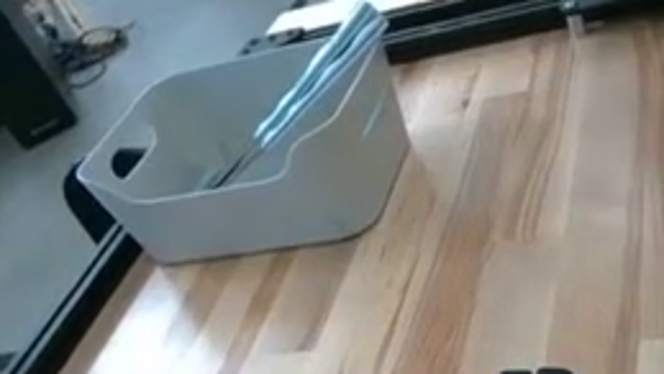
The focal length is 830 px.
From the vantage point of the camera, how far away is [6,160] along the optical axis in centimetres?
371.8

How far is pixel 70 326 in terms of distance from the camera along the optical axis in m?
0.571

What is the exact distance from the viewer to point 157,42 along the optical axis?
4036 millimetres

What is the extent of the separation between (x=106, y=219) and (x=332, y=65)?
0.814ft

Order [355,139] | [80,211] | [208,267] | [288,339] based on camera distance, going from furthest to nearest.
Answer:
1. [80,211]
2. [208,267]
3. [355,139]
4. [288,339]

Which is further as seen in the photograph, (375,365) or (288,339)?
(288,339)

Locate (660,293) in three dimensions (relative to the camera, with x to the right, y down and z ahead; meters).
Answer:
(0.159, 0.051, 0.383)

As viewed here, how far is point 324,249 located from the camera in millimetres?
538

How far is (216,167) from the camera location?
2.273 ft

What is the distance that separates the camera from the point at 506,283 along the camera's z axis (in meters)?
0.438

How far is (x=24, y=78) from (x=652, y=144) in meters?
3.569

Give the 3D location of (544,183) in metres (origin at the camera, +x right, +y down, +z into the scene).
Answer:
(0.130, -0.003, 0.498)

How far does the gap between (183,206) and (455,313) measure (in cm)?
20.5

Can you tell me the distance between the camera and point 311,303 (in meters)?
0.498

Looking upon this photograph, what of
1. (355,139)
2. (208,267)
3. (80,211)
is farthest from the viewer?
(80,211)

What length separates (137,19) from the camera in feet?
14.716

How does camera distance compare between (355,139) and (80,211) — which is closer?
(355,139)

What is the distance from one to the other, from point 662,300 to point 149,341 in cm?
31.5

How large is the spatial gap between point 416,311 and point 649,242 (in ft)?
0.428

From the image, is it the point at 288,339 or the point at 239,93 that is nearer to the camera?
the point at 288,339

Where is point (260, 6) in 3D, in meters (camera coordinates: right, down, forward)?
(-0.297, -0.791, 3.871)

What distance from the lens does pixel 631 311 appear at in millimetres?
381

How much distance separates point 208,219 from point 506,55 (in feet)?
0.884
